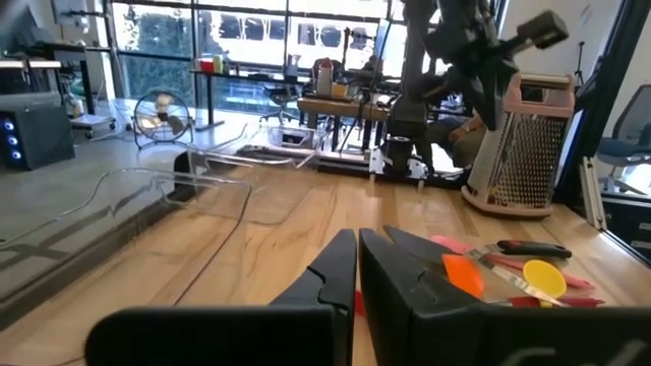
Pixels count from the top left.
| the yellow spoon lateral offset from the fingertips | Right by 0.242 meters |
| the yellow spoon approach-axis distance ahead of gripper | 0.228 meters |
